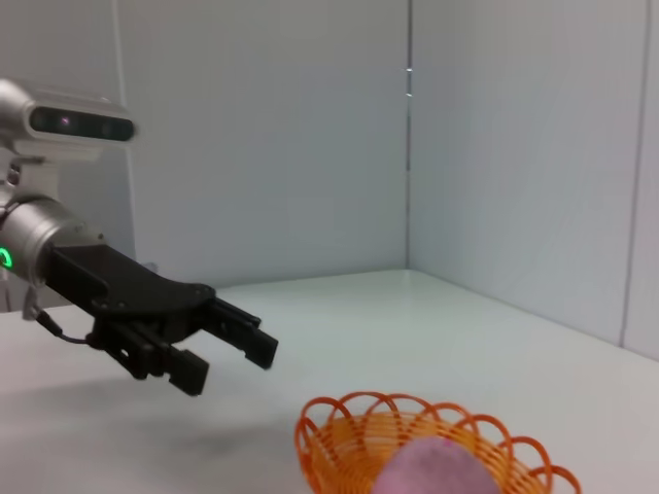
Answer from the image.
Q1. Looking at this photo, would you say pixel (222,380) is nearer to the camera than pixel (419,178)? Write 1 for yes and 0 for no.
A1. 1

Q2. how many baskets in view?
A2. just one

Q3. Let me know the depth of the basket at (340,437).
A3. Around 38.1cm.

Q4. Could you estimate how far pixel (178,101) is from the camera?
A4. Around 80.0cm.

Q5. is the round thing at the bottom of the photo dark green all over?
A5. No, the round thing at the bottom is pink.

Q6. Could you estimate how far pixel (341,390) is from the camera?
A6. Around 51.4cm.

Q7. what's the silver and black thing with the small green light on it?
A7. a robot arm with a gripper

